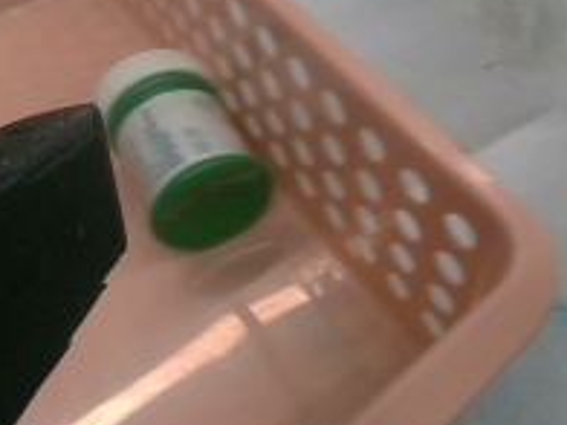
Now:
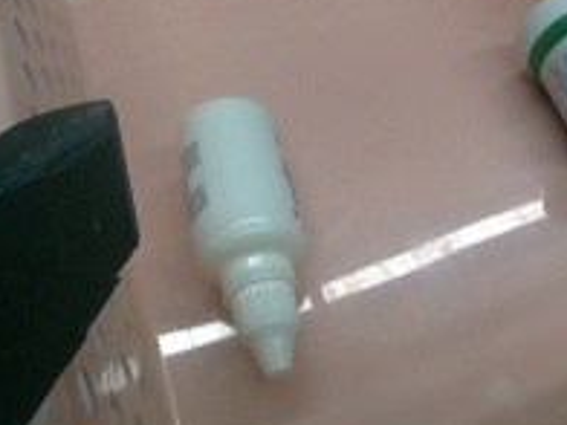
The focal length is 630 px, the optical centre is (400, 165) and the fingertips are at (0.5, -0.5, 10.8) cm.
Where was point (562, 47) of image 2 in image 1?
[126, 128]
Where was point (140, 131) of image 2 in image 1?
out of view
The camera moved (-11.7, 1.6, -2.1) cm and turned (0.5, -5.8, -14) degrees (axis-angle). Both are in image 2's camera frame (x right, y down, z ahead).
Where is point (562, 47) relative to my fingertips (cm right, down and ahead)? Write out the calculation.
Match in image 1: (126, 128)
Lens distortion: small
Corrected for the turn = (126, 128) rotated by (-0.5, 5.8, 14) degrees = (214, 80)
Parallax in x = 214 - 562 = -348 px
Pixels from centre = 214 - 400 = -186 px
Depth = (focal length * move right - pixels from centre * move ahead) / parallax = (630 * (-11.7) - (-186) * (-2.1)) / (-348) = (-7371 - 390.6) / (-348) = -7761.6 / (-348) = 22.3 cm
Right of the camera = (x - centre x) * depth / focal length = (562 - 400) * 22.3 / 630 = 5.7 cm
Down from the camera = (y - centre y) * depth / focal length = (47 - 165) * 22.3 / 630 = -4.2 cm
Offset = (right, down, depth) - fingertips = (5.7, -4.2, 22.3) - (0.5, -0.5, 10.8) = (5.2, -3.7, 11.5) cm
Between the fingers? no
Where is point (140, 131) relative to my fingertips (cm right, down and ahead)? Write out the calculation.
Match in image 1: out of view, so can't triangulate
Estimated depth ~ 21.7 cm
Right of the camera = (x - centre x) * depth / focal length = (140 - 400) * 21.7 / 630 = -9.0 cm
Down from the camera = (y - centre y) * depth / focal length = (131 - 165) * 21.7 / 630 = -1.2 cm
Offset = (right, down, depth) - fingertips = (-9.0, -1.2, 21.7) - (0.5, -0.5, 10.8) = (-9.5, -0.7, 10.9) cm
Between the fingers? no
